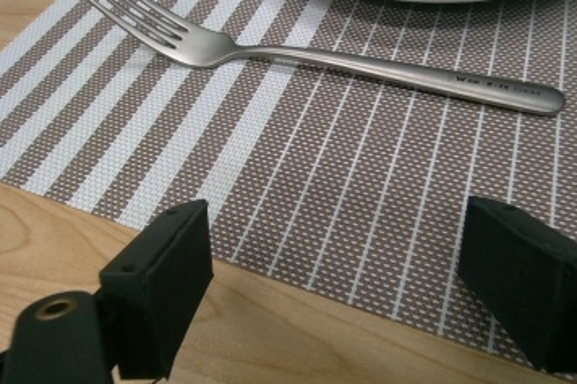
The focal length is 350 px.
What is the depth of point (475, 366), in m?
0.092
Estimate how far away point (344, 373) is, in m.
0.095
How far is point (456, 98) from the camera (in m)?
0.134
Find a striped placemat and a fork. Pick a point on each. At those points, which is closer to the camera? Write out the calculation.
Striped placemat: at (334, 161), depth ≈ 12.6 cm
Fork: at (200, 47), depth ≈ 15.9 cm
Comparison: 12.6 < 15.9
Closer to the camera: striped placemat
